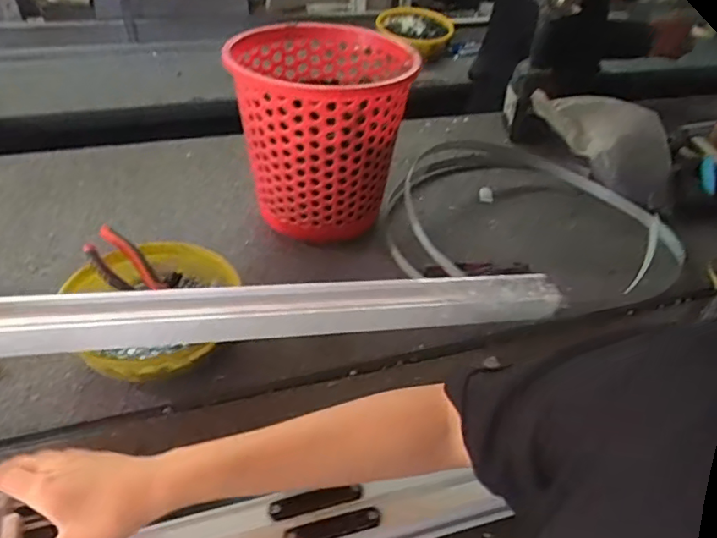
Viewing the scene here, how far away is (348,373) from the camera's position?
640 mm

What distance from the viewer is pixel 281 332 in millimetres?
586

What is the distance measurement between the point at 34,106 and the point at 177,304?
4.495 ft

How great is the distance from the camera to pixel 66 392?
0.598m

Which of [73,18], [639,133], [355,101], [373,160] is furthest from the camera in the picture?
[73,18]

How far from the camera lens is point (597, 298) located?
739mm

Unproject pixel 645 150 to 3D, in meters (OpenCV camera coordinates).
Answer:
(0.461, -0.189, 0.922)

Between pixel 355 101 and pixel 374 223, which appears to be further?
pixel 374 223

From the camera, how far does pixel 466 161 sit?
1.020 meters

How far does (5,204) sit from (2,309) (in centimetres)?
44.1

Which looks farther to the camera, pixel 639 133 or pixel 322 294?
pixel 639 133

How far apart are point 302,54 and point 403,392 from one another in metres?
0.566

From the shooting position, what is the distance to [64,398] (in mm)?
592

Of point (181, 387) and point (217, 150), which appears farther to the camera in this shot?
point (217, 150)

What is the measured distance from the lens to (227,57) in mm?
712

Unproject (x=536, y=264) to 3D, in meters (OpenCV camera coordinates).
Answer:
(0.244, -0.006, 0.788)

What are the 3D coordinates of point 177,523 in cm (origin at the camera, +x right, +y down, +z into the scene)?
(-14.6, 20.6, 46.5)

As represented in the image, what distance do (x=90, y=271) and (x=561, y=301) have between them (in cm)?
54.4

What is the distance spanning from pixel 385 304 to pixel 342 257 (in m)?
0.220

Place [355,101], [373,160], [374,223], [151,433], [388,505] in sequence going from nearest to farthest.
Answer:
[388,505], [151,433], [355,101], [373,160], [374,223]

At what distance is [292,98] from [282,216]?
0.597 ft

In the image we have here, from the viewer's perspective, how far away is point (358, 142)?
701 millimetres

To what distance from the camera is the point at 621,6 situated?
5.932 feet
